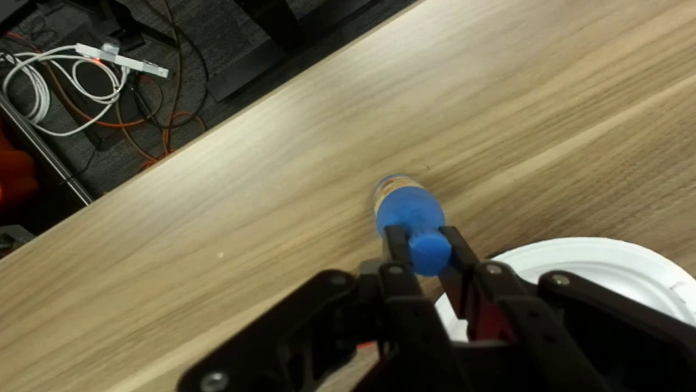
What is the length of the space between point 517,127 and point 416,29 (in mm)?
89

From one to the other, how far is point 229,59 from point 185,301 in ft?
3.803

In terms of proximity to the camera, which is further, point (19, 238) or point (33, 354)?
point (19, 238)

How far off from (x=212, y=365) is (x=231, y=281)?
7.91 inches

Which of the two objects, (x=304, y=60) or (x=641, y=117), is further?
(x=304, y=60)

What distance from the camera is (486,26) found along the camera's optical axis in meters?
0.245

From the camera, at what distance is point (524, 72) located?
0.250 meters

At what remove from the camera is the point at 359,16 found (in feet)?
4.054

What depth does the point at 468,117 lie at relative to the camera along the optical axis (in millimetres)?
255

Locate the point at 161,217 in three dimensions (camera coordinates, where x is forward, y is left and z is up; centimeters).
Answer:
(27.2, 12.9, -1.3)

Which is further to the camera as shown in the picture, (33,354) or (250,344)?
(33,354)

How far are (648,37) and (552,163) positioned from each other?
3.63 inches

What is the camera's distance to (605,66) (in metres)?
0.248

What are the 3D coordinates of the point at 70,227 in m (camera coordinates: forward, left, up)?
(0.275, 0.192, -0.020)

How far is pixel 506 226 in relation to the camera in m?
0.268

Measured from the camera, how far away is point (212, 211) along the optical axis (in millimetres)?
270

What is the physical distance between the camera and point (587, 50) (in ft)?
0.809

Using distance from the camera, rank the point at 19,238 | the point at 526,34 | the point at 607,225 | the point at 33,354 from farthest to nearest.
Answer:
1. the point at 19,238
2. the point at 33,354
3. the point at 607,225
4. the point at 526,34

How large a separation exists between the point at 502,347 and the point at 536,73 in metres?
0.207

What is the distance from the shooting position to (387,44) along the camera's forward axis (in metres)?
0.248

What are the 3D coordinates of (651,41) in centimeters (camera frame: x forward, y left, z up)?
(24.5, -18.4, 9.6)

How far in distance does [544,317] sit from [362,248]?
181 mm

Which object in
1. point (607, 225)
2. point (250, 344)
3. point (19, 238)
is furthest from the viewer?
point (19, 238)
